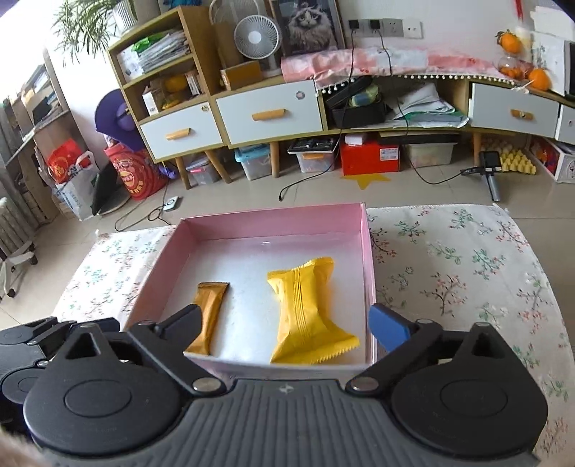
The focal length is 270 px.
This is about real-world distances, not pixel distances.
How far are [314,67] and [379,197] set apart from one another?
1.676 feet

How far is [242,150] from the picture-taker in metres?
1.093

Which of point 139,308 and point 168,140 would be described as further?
point 168,140

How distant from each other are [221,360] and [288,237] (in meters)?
0.197

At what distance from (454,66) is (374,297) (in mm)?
947

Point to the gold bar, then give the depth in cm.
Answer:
(208, 313), 28.4 cm

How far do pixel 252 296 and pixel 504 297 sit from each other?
295 millimetres

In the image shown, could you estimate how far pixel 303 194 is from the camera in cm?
100.7

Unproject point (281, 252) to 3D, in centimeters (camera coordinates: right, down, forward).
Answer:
(-0.5, 1.0, 34.3)

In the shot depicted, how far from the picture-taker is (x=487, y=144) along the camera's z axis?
82.2cm

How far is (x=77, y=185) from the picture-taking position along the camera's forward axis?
48.23 inches

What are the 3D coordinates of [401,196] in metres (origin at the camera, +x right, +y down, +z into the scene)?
(0.412, -0.169, 0.874)

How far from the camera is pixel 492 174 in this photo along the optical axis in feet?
2.350

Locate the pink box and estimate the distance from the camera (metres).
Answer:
(367, 248), 0.271 metres

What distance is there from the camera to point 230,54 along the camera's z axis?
841 millimetres

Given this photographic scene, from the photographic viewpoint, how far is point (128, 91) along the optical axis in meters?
0.873

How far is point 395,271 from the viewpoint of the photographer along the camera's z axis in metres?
0.284

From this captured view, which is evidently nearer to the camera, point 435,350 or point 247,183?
point 435,350

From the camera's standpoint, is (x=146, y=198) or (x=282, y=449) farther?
(x=146, y=198)
